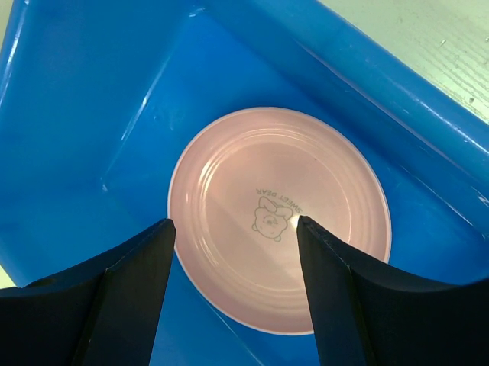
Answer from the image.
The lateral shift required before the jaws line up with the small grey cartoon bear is 0.028 metres to the right.
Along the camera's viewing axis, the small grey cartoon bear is 0.257 metres out.
